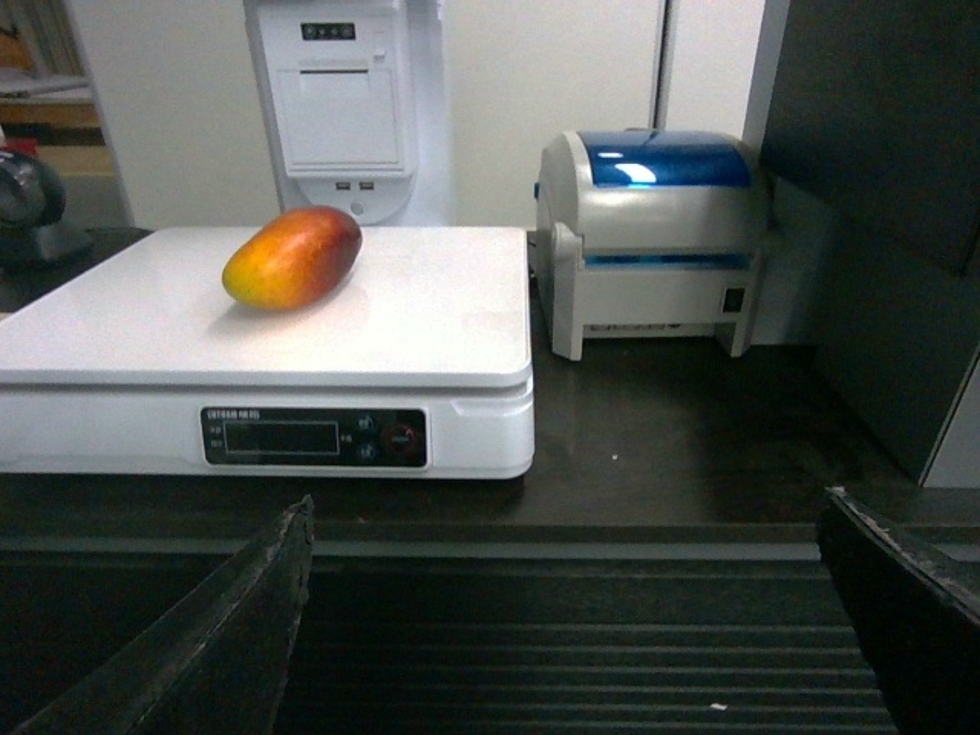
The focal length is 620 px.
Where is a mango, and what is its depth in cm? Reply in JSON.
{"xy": [294, 261], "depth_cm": 39.3}
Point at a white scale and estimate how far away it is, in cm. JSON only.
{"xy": [114, 398], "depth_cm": 35.6}
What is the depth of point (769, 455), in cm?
42.7
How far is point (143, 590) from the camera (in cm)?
39.3
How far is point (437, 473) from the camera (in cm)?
36.9
